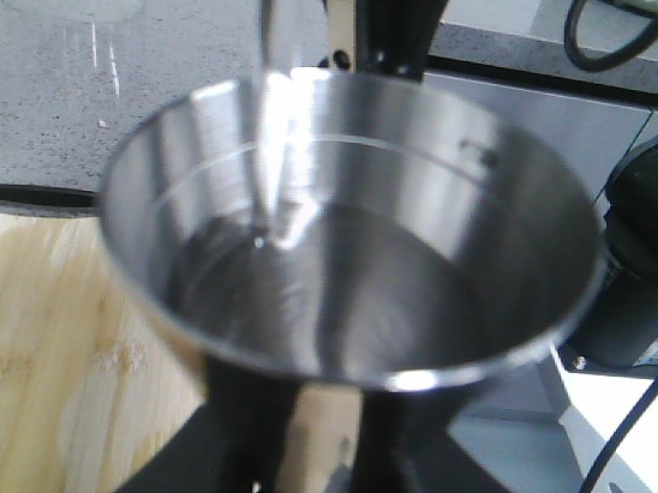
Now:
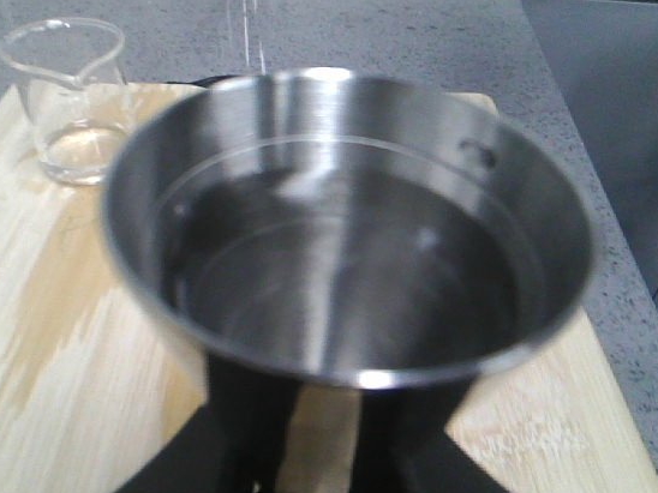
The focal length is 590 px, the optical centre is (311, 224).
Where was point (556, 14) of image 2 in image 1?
hidden
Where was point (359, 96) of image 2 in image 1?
moved
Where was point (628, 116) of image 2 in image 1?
hidden
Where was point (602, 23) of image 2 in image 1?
hidden
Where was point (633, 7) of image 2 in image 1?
[482, 89]
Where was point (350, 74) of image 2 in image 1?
moved
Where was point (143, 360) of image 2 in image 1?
out of view
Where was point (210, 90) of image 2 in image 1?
moved
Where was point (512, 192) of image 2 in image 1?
on the gripper
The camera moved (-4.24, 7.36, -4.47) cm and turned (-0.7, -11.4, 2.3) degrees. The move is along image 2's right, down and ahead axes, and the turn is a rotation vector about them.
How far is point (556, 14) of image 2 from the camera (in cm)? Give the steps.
In image 1: hidden, so can't triangulate
Estimated depth ≈ 73.2 cm
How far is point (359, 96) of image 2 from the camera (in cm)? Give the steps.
In image 1: it moved, so can't triangulate
Estimated depth ≈ 10.2 cm
